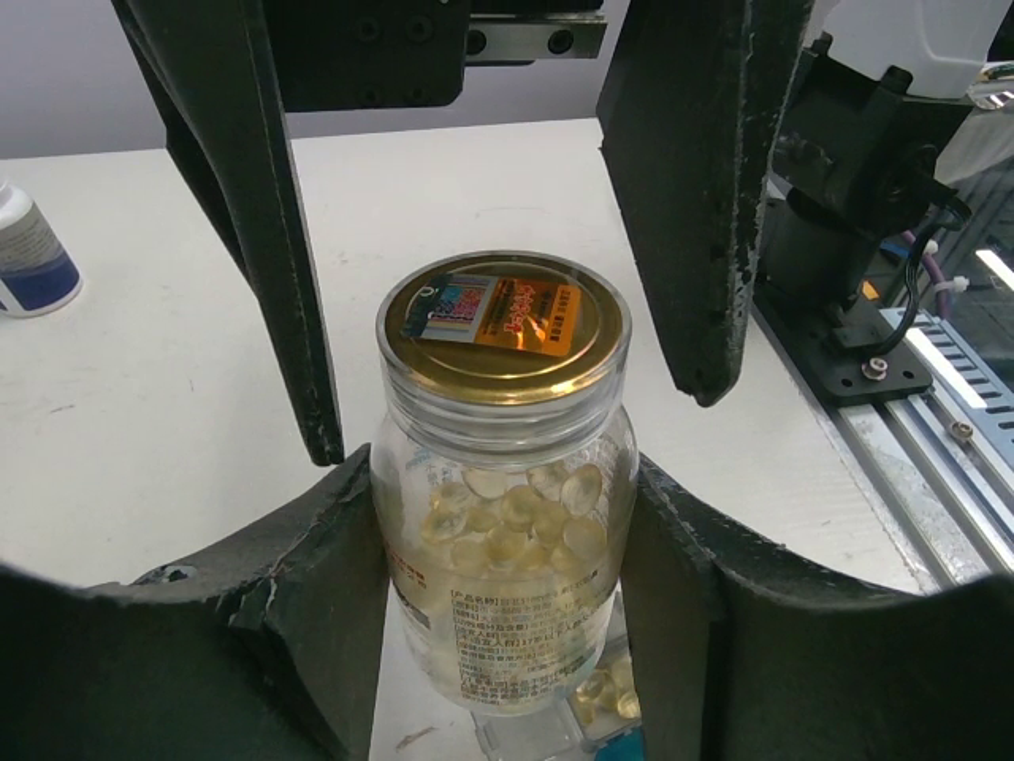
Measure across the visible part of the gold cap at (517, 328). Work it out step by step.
Physical span ≈ 3.8 cm
Endpoints: (377, 328), (629, 328)
Span in the image = 629 - 377 = 252 px
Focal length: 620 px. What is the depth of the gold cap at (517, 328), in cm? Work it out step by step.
Distance from the camera = focal length · physical span / span in the image = 620 · 3.8 / 252 = 9.3 cm
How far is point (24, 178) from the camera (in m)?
0.49
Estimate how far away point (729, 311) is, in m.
0.10
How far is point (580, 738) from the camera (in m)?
0.22
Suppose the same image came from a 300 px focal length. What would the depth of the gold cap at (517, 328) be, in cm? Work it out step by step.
Distance from the camera = focal length · physical span / span in the image = 300 · 3.8 / 252 = 4.5 cm
